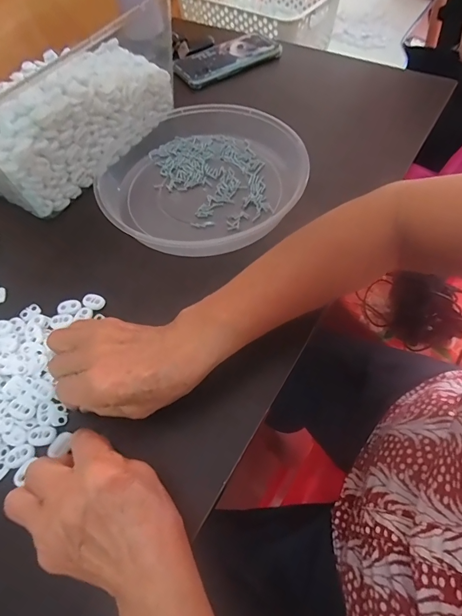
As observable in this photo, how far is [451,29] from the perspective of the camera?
3.244 feet

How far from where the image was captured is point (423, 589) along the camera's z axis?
9.58 inches

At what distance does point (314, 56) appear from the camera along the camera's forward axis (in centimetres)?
60.2

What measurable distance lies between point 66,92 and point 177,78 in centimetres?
25.7

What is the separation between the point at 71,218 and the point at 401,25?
1.04 meters

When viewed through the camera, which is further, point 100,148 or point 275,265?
point 100,148

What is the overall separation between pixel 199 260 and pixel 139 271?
0.208 feet

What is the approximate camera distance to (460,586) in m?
0.22

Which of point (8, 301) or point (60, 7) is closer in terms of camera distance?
point (8, 301)

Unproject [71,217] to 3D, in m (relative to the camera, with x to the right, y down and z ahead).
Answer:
(-0.191, -0.108, 0.444)

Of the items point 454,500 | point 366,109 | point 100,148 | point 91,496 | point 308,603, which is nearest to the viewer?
point 91,496

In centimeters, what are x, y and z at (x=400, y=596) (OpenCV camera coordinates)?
(12.3, 21.0, 27.0)

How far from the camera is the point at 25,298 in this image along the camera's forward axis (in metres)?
0.38

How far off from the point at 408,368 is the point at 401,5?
982mm

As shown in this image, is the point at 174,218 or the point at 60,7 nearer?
the point at 174,218

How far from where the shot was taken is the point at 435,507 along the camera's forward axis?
25.7cm

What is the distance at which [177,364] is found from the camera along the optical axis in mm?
268

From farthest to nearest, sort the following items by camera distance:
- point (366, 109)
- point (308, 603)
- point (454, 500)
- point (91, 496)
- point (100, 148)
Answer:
point (366, 109) → point (100, 148) → point (308, 603) → point (454, 500) → point (91, 496)

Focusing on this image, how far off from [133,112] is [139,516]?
45.1 centimetres

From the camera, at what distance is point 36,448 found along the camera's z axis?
0.984 feet

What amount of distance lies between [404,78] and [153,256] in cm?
46.4

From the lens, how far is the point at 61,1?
1.932 feet

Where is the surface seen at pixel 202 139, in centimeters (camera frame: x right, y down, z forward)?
(-3.8, -22.5, 49.7)
